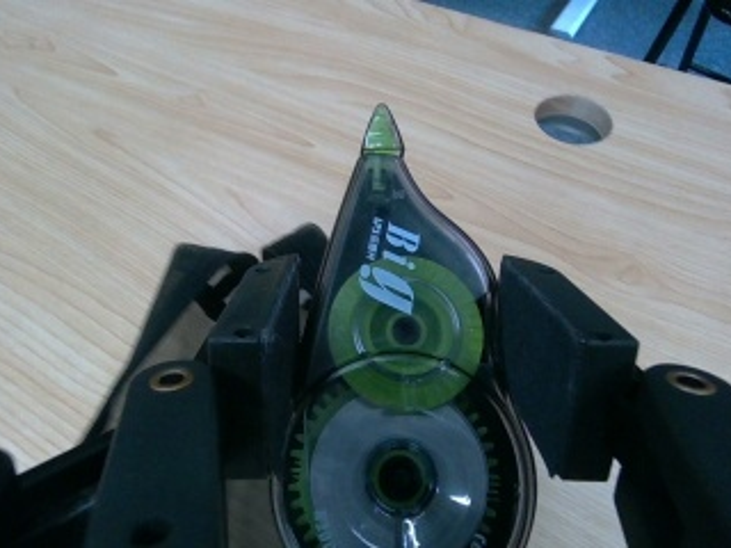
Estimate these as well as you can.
From the camera's point of view, is the point at column 396, row 26 more than 0.5 m away? (yes/no) -> no
How far back from the lens is the point at column 624, row 432? -> approx. 0.070 m
What is the depth value of the point at column 76, row 478? -> approx. 0.062 m
When you look at this picture and think about how far things are from the camera, which would you say is nearer, the point at column 551, row 124 or the point at column 238, row 208? -> the point at column 238, row 208
Measure the straight-line distance from the point at column 172, row 313 to the point at column 624, row 432. -> approx. 0.153 m
